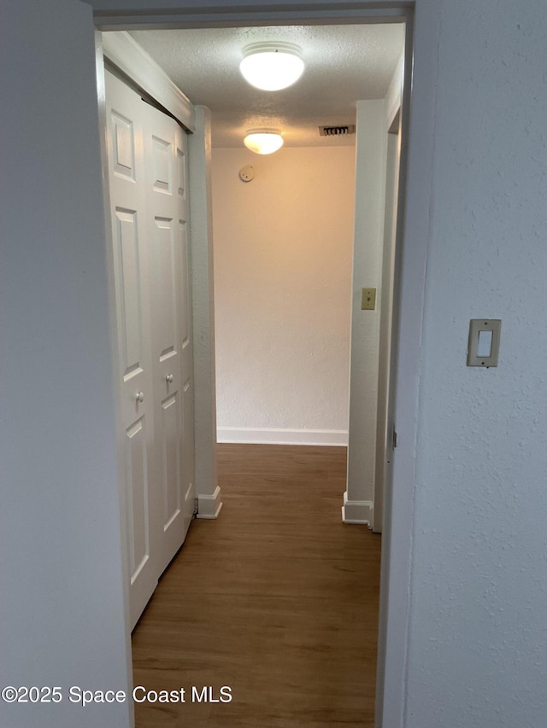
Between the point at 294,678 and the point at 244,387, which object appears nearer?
the point at 294,678

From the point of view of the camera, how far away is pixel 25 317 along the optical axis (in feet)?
4.25

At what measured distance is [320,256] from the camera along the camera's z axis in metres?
3.93

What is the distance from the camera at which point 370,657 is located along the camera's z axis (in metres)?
1.94

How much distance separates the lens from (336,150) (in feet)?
12.3

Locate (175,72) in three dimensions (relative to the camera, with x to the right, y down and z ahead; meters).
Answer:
(-0.39, -1.15, 2.12)

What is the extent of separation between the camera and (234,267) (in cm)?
402

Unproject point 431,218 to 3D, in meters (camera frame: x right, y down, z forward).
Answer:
(0.36, -0.33, 1.22)

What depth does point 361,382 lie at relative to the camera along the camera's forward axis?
9.34ft

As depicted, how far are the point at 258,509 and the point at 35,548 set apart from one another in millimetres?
1821

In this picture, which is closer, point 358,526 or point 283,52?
point 283,52

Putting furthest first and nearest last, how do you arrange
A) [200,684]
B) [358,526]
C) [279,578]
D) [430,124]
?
[358,526], [279,578], [200,684], [430,124]

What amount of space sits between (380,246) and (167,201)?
42.0 inches

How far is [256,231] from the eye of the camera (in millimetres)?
3945

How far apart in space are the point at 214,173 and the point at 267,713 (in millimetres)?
3327

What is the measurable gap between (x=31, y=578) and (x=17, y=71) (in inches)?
48.1

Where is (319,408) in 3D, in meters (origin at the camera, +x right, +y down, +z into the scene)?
(0.35, 0.34, 4.13)

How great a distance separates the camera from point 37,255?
1.27m

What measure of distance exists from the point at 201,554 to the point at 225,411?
67.2 inches

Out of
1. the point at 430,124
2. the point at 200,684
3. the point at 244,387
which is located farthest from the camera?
the point at 244,387

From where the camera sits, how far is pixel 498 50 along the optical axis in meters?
1.15

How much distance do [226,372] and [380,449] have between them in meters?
1.70
